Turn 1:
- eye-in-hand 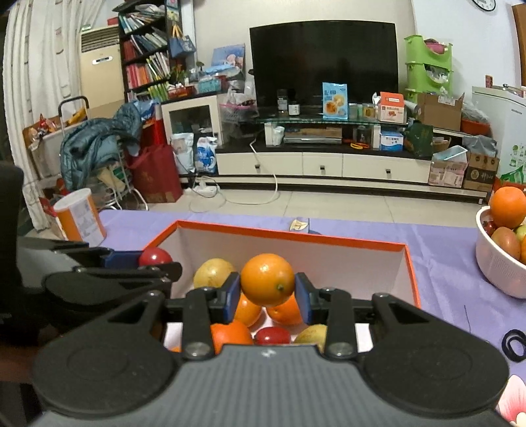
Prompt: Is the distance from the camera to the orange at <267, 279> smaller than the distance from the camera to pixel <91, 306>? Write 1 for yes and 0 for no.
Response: 0

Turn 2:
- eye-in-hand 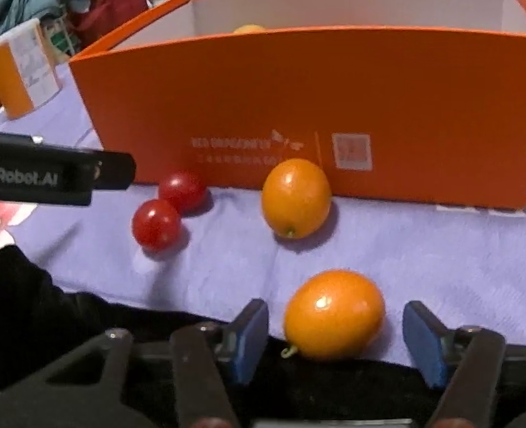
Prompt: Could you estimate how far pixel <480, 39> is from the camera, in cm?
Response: 14.8

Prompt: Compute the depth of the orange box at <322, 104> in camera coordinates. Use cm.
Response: 20.1

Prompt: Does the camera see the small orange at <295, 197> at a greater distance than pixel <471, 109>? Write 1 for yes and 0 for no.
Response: 1

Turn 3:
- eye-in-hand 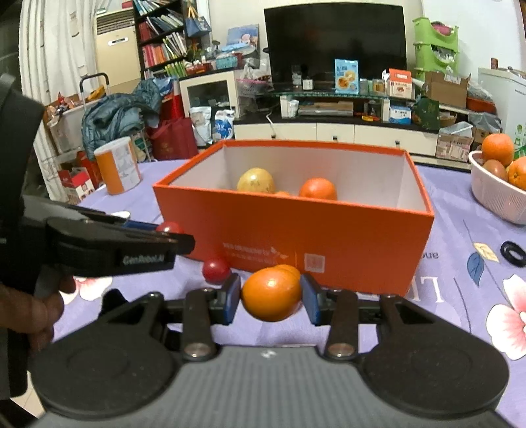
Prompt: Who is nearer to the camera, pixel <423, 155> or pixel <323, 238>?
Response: pixel <323, 238>

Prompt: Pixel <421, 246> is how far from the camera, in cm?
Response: 18.1

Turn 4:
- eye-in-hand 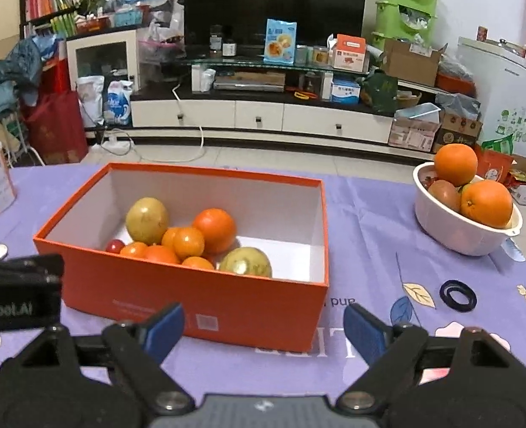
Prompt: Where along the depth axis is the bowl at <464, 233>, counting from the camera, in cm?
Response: 39.0

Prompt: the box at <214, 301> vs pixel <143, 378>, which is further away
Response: box at <214, 301>

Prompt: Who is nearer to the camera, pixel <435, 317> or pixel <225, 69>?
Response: pixel <435, 317>

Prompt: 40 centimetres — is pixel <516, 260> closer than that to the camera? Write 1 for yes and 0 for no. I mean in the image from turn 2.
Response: 1

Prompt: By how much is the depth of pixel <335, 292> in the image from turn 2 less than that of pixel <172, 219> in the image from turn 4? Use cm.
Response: 27.8

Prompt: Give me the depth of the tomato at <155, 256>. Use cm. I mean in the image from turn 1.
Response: 20.0

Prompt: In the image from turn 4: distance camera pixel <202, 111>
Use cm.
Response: 153.8

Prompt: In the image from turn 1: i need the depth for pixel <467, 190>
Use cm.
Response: 122.3

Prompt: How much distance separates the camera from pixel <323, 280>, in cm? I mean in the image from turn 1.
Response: 28.5

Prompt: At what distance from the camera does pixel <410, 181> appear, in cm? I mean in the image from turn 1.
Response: 133.1

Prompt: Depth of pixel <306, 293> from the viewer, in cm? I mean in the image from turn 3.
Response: 11.9

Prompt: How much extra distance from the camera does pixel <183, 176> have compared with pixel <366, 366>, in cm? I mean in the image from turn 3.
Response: 25.7

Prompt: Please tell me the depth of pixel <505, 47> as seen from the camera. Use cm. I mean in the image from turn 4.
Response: 127.0

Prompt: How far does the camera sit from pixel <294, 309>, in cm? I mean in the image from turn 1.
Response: 24.5

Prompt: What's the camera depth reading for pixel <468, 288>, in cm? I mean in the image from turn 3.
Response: 20.7

